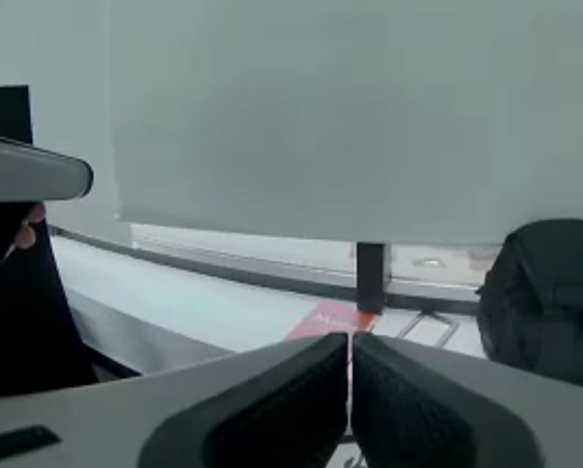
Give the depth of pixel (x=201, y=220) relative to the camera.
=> about 37.9 inches
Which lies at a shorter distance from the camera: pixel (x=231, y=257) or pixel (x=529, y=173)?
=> pixel (x=529, y=173)
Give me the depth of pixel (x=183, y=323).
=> about 36.3 inches
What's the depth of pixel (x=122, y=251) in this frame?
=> about 52.7 inches
